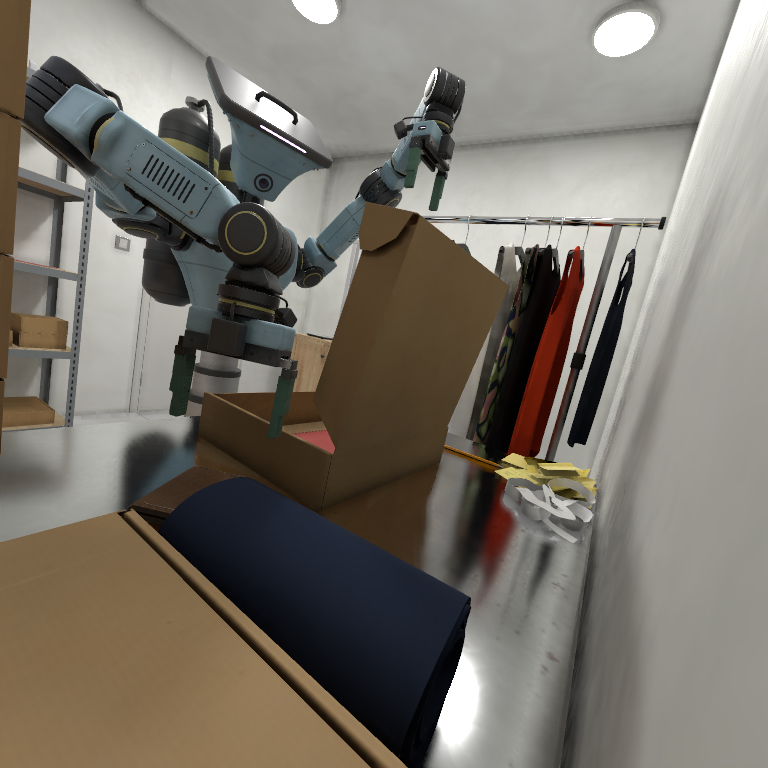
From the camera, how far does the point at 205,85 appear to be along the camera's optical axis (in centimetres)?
257.9

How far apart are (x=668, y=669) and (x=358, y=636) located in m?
0.148

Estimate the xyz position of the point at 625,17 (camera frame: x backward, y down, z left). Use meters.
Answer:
(-1.604, -1.633, -1.076)

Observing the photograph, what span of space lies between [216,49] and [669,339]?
335.0cm

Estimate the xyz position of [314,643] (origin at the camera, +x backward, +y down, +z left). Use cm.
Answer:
(-20.9, 15.0, 4.0)

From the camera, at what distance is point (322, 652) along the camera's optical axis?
20.5cm

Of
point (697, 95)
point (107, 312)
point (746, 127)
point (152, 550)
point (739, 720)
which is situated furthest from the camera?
point (107, 312)

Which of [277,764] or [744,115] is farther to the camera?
[744,115]

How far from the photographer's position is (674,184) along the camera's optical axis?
7.316 ft

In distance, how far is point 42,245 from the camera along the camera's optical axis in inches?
82.61

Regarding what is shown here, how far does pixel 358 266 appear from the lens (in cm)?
42.8

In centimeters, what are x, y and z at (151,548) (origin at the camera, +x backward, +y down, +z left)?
(-22.3, 10.2, 14.4)

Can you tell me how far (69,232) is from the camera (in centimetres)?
218.0

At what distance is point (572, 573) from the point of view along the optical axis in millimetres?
440

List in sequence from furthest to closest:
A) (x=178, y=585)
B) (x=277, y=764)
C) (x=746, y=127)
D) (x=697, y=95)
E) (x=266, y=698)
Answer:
(x=697, y=95), (x=746, y=127), (x=178, y=585), (x=266, y=698), (x=277, y=764)

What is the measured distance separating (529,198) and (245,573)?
3101 millimetres

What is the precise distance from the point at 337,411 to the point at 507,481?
0.385 meters

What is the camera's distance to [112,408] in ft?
8.567

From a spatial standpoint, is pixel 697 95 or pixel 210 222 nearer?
pixel 210 222

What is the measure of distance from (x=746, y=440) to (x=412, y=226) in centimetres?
34.2

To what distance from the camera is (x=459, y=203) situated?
2972 mm

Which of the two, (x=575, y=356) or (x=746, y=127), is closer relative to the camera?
(x=746, y=127)

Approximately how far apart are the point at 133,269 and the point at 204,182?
8.785 ft
